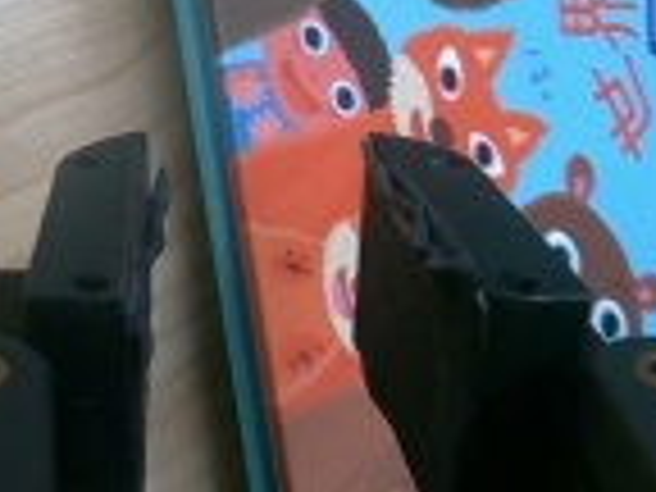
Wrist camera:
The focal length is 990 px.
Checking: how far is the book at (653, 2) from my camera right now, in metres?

0.19 metres.

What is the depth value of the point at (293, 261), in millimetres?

136 millimetres.

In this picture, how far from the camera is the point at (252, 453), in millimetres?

136 millimetres.

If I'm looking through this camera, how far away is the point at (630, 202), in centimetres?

18 centimetres.

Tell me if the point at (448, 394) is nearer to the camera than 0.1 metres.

Yes.

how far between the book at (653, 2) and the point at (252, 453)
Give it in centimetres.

12 centimetres.

